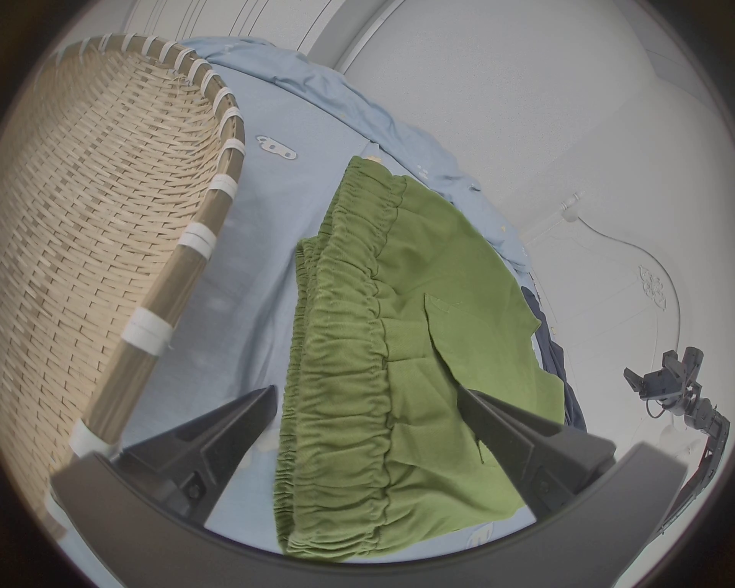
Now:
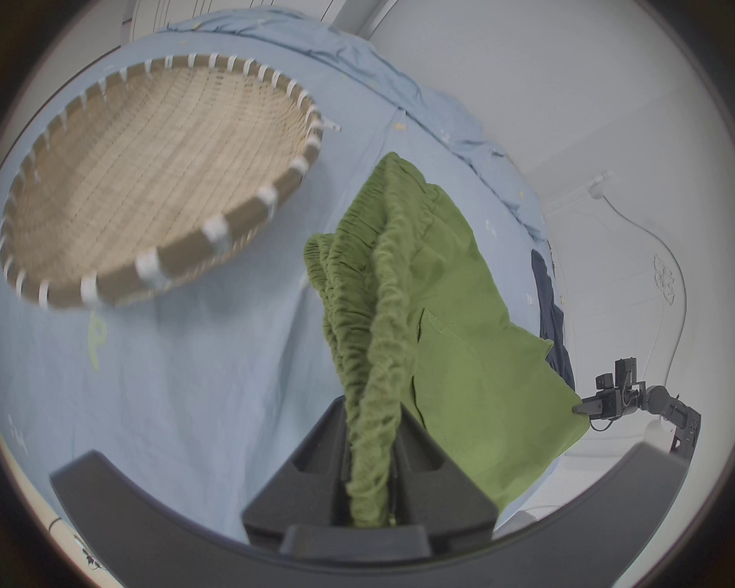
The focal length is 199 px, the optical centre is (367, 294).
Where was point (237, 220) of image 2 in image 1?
moved
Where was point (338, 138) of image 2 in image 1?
[291, 167]
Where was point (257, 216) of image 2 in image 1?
moved
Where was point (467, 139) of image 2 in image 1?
[445, 174]
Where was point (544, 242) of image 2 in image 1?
[527, 275]
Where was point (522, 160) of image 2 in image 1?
[492, 195]
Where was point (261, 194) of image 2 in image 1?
moved
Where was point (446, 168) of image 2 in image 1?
hidden
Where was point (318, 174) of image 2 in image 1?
[249, 218]
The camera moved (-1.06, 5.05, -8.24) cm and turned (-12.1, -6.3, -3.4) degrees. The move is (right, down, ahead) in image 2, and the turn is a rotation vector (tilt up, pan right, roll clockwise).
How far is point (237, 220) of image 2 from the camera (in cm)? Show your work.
In image 1: it moved, so can't triangulate
Depth by eye ≈ 7.0 cm
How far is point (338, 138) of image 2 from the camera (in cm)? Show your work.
In image 1: (291, 167)
Lens distortion: too large to triangulate
Depth by eye ≈ 23.3 cm
